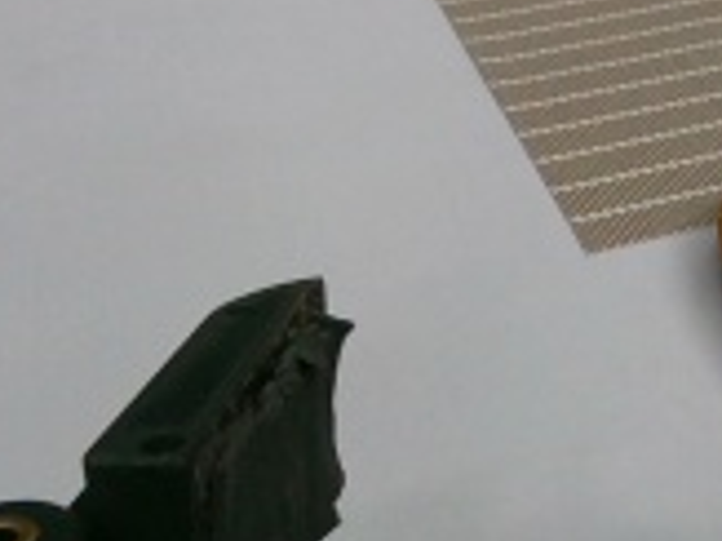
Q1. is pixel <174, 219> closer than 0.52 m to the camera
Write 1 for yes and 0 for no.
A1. 1

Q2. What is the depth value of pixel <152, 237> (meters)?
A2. It's about 0.253 m away.

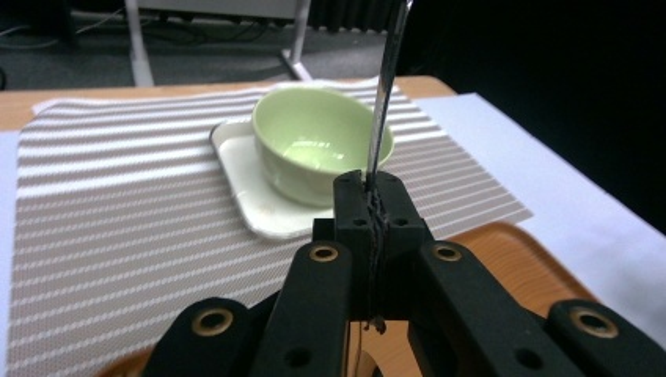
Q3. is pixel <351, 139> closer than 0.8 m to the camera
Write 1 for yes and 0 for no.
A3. 1

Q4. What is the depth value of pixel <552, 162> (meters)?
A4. It's about 0.484 m away.

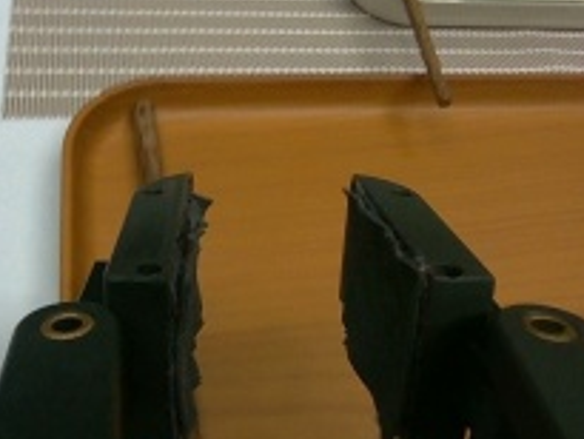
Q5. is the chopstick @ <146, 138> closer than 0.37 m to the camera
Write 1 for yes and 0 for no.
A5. 1

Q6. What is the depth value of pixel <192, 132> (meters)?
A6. It's about 0.210 m away.

